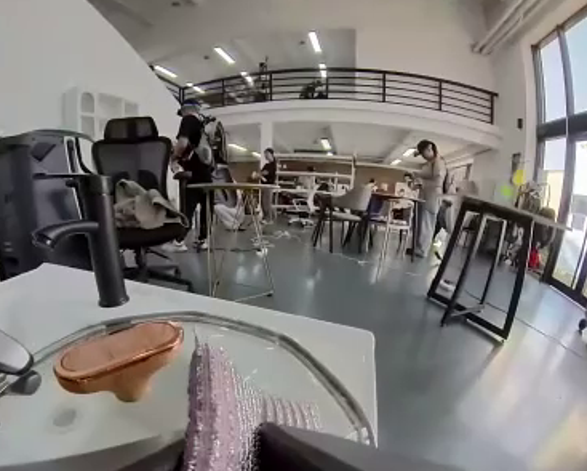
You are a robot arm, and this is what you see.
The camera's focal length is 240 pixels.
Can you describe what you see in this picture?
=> A black tap and a basin with a copper-coloured object in it are in the foreground, with a large open workspace behind them containing chairs, tables, several people and a railed upper level.
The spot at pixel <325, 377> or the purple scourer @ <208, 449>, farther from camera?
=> the spot at pixel <325, 377>
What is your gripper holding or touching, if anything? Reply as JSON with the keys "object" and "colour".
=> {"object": "textured, shiny cloth", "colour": "pinkish purple"}
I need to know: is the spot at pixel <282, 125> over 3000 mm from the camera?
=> yes
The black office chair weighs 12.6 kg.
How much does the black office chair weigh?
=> 12.6 kg
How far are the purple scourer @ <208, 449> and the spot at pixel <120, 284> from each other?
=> about 296 mm
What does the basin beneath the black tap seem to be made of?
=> It seems to be made of clear glass.
